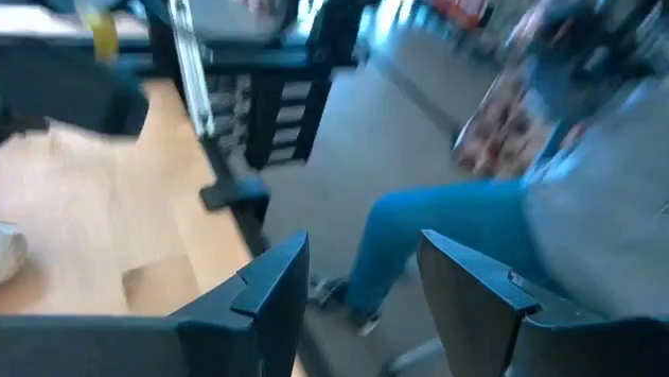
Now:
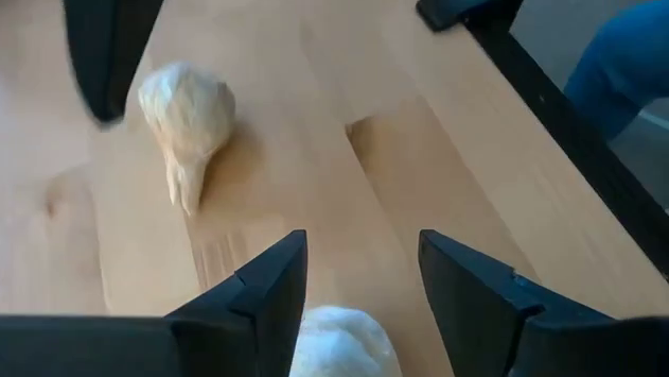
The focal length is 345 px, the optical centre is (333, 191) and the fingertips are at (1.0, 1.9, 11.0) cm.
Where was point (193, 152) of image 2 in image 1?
out of view
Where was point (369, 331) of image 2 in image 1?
out of view
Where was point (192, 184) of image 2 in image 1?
out of view
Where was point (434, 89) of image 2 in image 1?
[196, 250]
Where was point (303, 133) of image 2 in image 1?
[85, 275]
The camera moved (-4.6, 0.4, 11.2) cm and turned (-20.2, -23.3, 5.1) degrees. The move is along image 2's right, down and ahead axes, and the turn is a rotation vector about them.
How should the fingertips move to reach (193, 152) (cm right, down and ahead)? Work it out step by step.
Match in image 1: out of view, so can't triangulate
Depth ≈ 17.1 cm
Right of the camera = (x - centre x) × depth / focal length = (193 - 333) × 17.1 / 345 = -6.9 cm
Down from the camera = (y - centre y) × depth / focal length = (152 - 191) × 17.1 / 345 = -1.9 cm
Offset = (right, down, depth) - fingertips = (-6.9, -1.9, 17.1) - (1.0, 1.9, 11.0) = (-7.9, -3.8, 6.1) cm
Would the fingertips close on that exact spot? no
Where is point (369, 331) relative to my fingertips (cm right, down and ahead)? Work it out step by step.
Match in image 1: out of view, so can't triangulate
Depth ≈ 11.3 cm
Right of the camera = (x - centre x) × depth / focal length = (369 - 333) × 11.3 / 345 = 1.2 cm
Down from the camera = (y - centre y) × depth / focal length = (331 - 191) × 11.3 / 345 = 4.6 cm
Offset = (right, down, depth) - fingertips = (1.2, 4.6, 11.3) - (1.0, 1.9, 11.0) = (0.2, 2.7, 0.3) cm
Would the fingertips close on that exact spot? no
